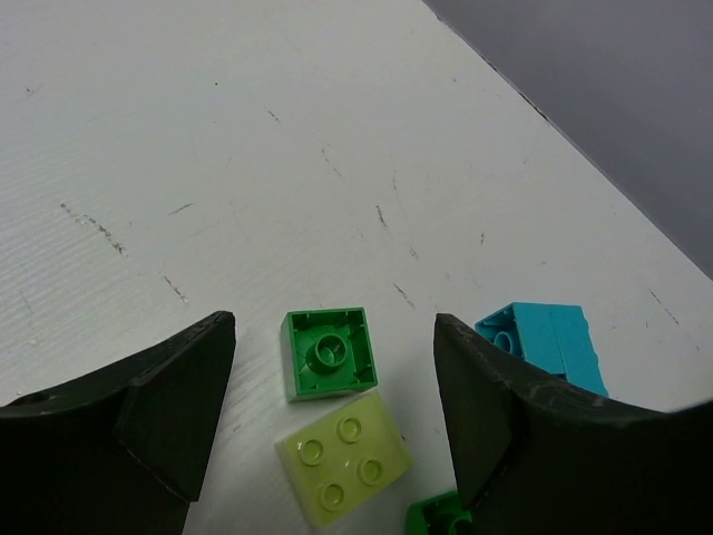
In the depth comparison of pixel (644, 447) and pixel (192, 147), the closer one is pixel (644, 447).
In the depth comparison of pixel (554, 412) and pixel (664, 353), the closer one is pixel (554, 412).
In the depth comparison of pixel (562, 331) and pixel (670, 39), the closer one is pixel (562, 331).
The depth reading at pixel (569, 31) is 323 mm.
